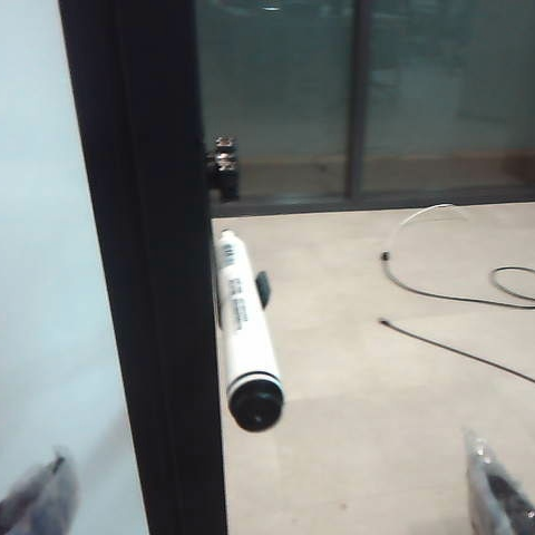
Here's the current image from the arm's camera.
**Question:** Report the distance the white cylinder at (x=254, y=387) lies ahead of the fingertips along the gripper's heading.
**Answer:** 37 mm.

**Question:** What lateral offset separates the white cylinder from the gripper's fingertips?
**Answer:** Left: 8 mm.

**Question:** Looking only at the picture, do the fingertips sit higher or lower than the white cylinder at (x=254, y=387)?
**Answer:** Lower.

